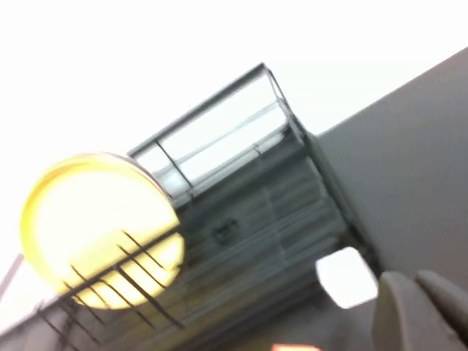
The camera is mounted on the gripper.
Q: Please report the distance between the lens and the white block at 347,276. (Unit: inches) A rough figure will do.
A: 15 in
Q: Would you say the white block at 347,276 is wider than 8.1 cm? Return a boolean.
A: false
